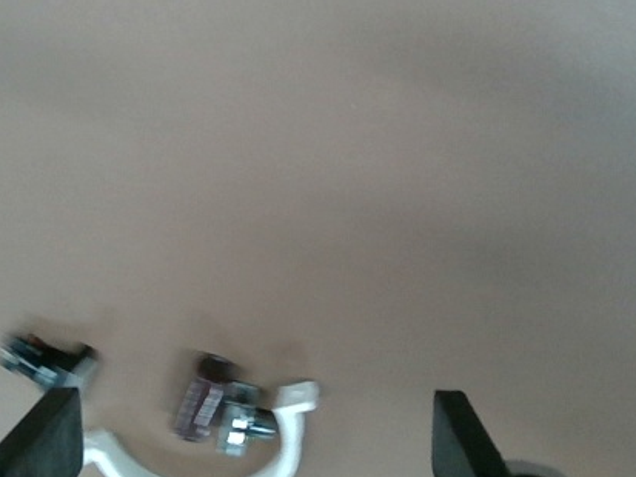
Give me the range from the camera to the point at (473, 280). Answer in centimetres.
41.5 cm
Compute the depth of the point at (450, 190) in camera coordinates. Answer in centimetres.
38.6 cm
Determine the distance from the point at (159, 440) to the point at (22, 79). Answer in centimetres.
29.8 cm
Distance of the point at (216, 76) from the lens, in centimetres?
35.8 cm
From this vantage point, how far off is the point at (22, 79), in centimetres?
36.2 cm
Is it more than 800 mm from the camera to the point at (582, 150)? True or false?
false
